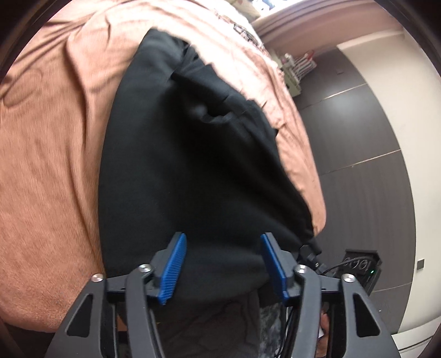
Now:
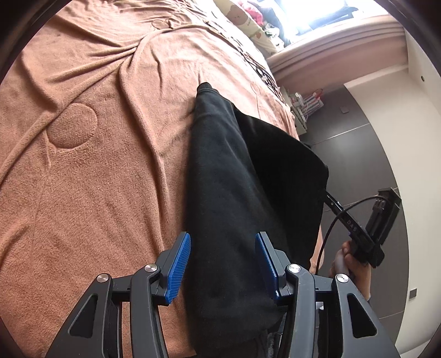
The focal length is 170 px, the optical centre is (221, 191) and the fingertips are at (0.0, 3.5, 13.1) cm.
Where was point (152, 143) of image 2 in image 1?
[81, 84]
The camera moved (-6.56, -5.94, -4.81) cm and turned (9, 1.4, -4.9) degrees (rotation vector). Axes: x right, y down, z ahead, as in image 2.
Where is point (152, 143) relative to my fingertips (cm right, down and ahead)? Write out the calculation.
Same point in image 1: (81, 84)
Lens distortion: too large to triangulate
Estimated depth ~ 17.1 cm
Right of the camera ~ -7.6 cm
Down from the camera ~ -5.3 cm
From the fingertips = (right, down, depth) - fingertips = (-7.6, -5.3, 17.1) - (0.0, 3.5, 13.1) = (-7.6, -8.8, 4.0) cm
Between the fingers? no
